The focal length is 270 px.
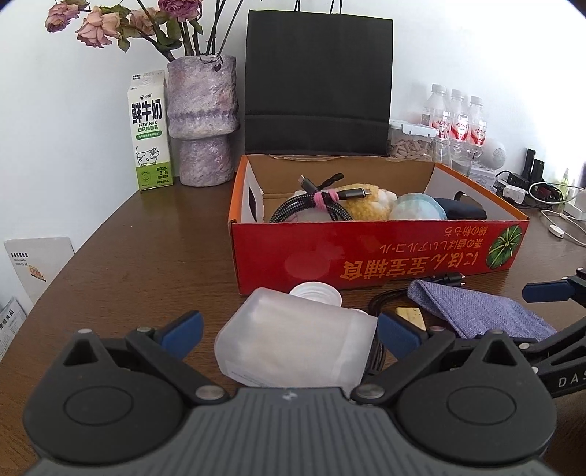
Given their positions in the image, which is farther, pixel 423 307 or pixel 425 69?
pixel 425 69

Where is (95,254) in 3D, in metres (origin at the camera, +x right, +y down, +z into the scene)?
(-0.246, 0.011, 0.280)

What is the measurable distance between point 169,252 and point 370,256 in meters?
0.213

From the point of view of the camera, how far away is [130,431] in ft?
0.128

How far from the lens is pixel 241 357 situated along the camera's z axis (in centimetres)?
13.8

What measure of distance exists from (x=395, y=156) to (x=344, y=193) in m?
0.283

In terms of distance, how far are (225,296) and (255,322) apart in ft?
0.295

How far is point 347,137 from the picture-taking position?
0.444 metres

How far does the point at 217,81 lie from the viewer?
0.379 meters

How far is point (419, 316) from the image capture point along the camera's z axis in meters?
0.192

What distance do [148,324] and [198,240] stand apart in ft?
0.444

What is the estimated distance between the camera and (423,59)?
456mm

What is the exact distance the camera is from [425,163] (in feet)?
1.345

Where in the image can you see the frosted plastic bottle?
[293, 341]

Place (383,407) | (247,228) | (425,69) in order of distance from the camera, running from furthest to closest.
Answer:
1. (425,69)
2. (247,228)
3. (383,407)

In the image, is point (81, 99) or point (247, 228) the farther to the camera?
point (81, 99)

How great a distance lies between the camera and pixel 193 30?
0.333m

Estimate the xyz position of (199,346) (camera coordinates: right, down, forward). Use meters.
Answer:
(-0.066, 0.073, 0.181)
